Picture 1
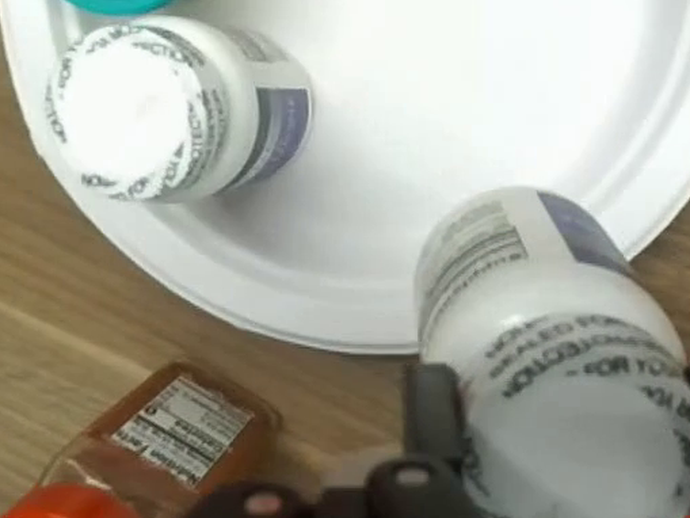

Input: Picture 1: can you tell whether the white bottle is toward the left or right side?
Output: Right
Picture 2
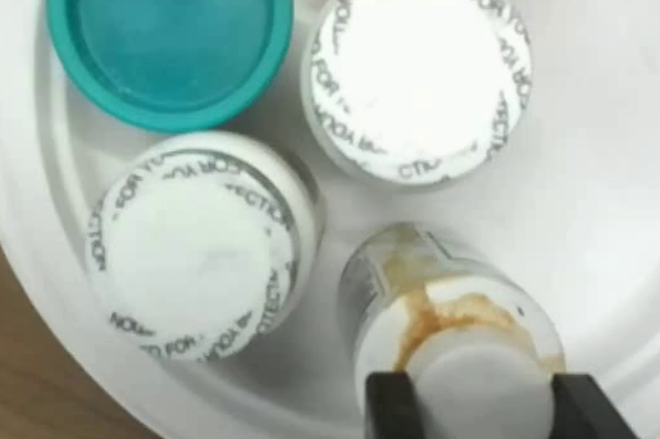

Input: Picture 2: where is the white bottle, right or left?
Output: Left
